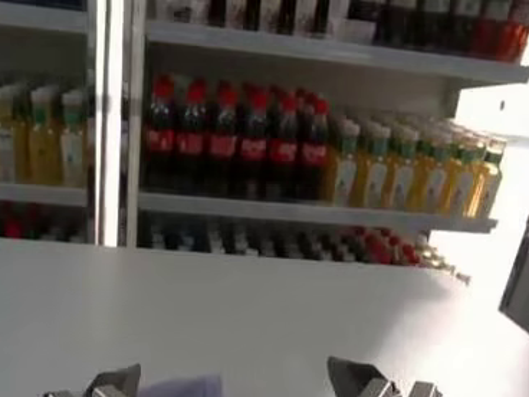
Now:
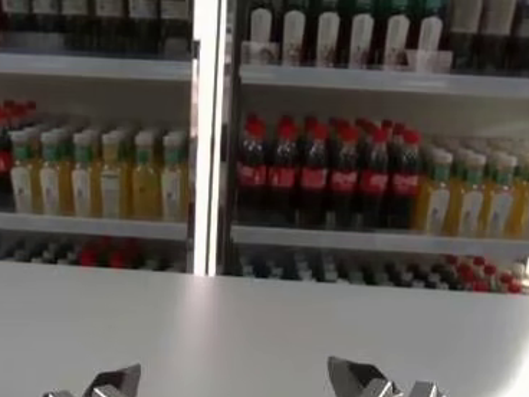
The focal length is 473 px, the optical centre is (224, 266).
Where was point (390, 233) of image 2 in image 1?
[298, 204]
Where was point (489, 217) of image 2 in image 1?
[392, 190]
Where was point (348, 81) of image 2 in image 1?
[259, 45]
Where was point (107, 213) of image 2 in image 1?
[1, 176]
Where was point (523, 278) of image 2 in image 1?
[425, 249]
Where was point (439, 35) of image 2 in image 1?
[348, 2]
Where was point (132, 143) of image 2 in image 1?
[29, 99]
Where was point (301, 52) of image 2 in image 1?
[209, 10]
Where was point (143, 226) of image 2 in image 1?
[41, 191]
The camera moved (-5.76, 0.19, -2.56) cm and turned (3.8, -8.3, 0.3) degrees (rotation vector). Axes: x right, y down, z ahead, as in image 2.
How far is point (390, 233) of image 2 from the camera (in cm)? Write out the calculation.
In image 1: (298, 204)
Lens distortion: small
Without the rotation = (298, 204) rotated by (-3.8, 8.3, -0.3) degrees = (369, 234)
Parallax in x = 369 - 390 = -21 px
Pixels from centre = 369 - 224 = 145 px
Depth = (focal length * move right - pixels from centre * move ahead) / parallax = (473 * (-5.76) - 145 * (-2.56)) / (-21) = (-2724.48 - (-371.2)) / (-21) = -2353.28 / (-21) = 112.1 cm
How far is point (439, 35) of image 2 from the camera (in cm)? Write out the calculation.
In image 1: (348, 2)
Lens distortion: small
Without the rotation = (348, 2) rotated by (-3.8, 8.3, -0.3) degrees = (417, 29)
Parallax in x = 417 - 439 = -22 px
Pixels from centre = 417 - 224 = 193 px
Depth = (focal length * move right - pixels from centre * move ahead) / parallax = (473 * (-5.76) - 193 * (-2.56)) / (-22) = (-2724.48 - (-494.08)) / (-22) = -2230.4 / (-22) = 101.4 cm
